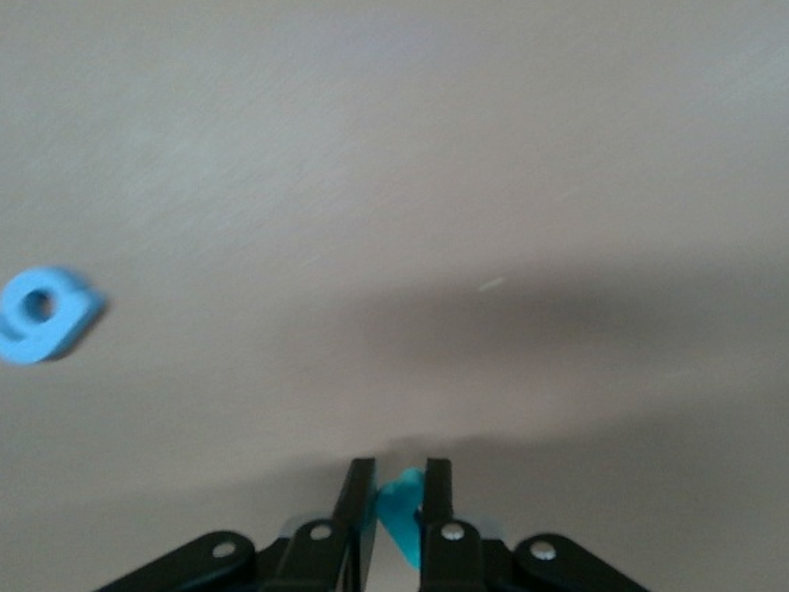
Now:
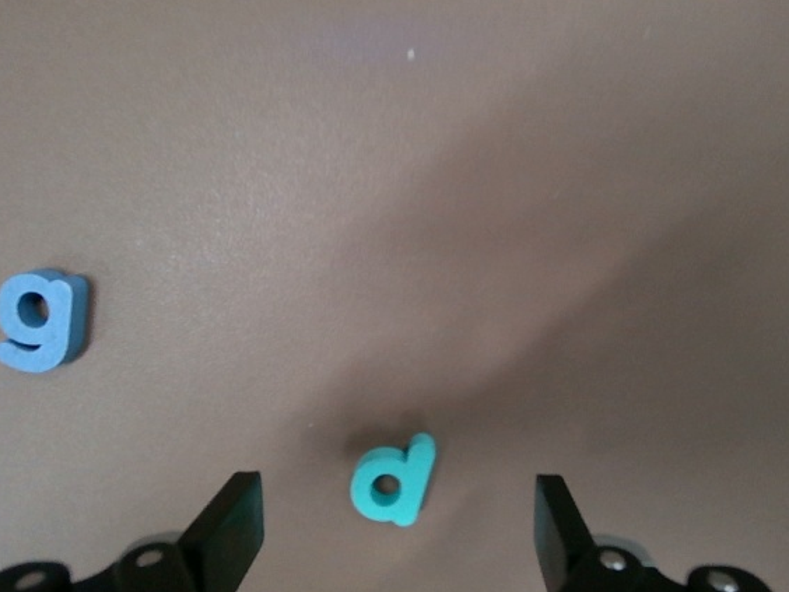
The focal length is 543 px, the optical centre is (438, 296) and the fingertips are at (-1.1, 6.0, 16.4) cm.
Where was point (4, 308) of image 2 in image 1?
[11, 292]
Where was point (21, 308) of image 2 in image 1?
[28, 299]
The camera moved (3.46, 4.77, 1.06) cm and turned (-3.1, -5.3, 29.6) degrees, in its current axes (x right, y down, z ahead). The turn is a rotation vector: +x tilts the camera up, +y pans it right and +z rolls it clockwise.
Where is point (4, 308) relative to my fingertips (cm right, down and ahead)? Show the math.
In image 1: (11, 292)
Lens distortion: small
With the camera's turn undone = (11, 292) rotated by (3.1, 5.3, -29.6) degrees = (130, 450)
Disparity in y = 450 - 308 = 142 px
Pixels from centre = 450 - 296 = 154 px
Depth = (focal length * move down - pixels from centre * move ahead) / disparity = (543 * 4.77 - 154 * 1.06) / 142 = (2590.11 - 163.24) / 142 = 2426.87 / 142 = 17.1 cm
Right of the camera = (x - centre x) * depth / focal length = (4 - 438) * 17.1 / 543 = -13.7 cm
Down from the camera = (y - centre y) * depth / focal length = (308 - 296) * 17.1 / 543 = 0.4 cm
Offset = (right, down, depth) - fingertips = (-13.7, 0.4, 17.1) - (-1.1, 6.0, 16.4) = (-12.6, -5.6, 0.7) cm
Between the fingers? no
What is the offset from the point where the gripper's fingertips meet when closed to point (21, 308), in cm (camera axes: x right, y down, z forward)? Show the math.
In image 1: (28, 299)
Lens distortion: small
With the camera's turn undone = (28, 299) rotated by (3.1, 5.3, -29.6) degrees = (146, 448)
Disparity in y = 448 - 308 = 140 px
Pixels from centre = 448 - 296 = 152 px
Depth = (focal length * move down - pixels from centre * move ahead) / disparity = (543 * 4.77 - 152 * 1.06) / 140 = (2590.11 - 161.12) / 140 = 2428.99 / 140 = 17.3 cm
Right of the camera = (x - centre x) * depth / focal length = (21 - 438) * 17.3 / 543 = -13.3 cm
Down from the camera = (y - centre y) * depth / focal length = (308 - 296) * 17.3 / 543 = 0.4 cm
Offset = (right, down, depth) - fingertips = (-13.3, 0.4, 17.3) - (-1.1, 6.0, 16.4) = (-12.2, -5.6, 0.9) cm
Between the fingers? no
